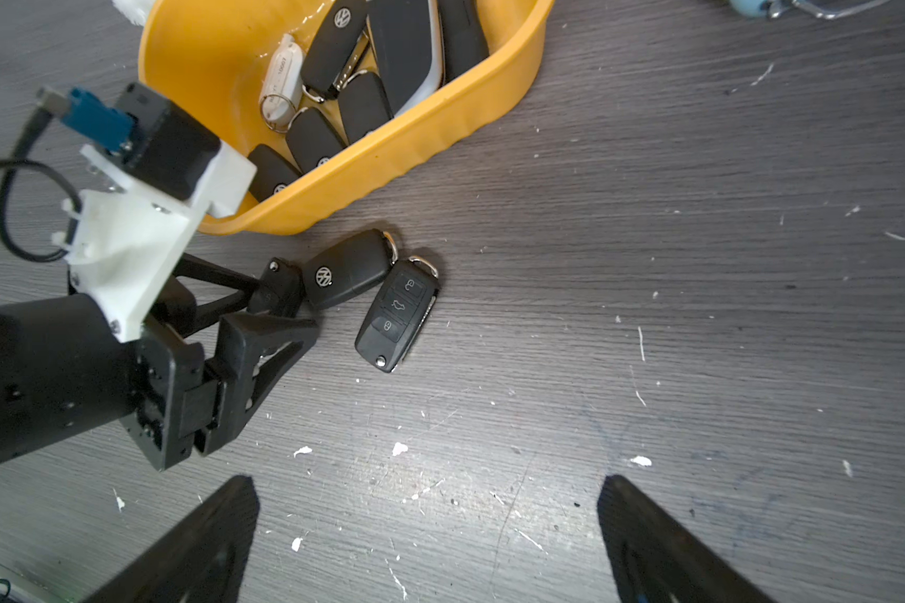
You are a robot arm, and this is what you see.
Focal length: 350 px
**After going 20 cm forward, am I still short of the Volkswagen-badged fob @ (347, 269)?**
No.

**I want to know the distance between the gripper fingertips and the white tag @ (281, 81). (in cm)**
26.5 cm.

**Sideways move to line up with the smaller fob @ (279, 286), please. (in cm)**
Left: 11.0 cm.

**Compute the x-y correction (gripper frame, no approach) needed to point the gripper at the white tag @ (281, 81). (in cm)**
Left: 11.3 cm, up: 9.9 cm.

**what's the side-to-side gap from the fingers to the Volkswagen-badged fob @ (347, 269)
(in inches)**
Left: 2.4 in.

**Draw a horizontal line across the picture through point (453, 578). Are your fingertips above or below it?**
Above.

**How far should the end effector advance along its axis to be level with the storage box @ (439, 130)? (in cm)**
14.1 cm.

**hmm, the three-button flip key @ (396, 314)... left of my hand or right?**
Left.

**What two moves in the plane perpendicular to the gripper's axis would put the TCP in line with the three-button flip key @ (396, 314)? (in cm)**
Left: 2.7 cm, down: 2.0 cm.

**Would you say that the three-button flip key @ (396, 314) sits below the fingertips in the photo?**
No.

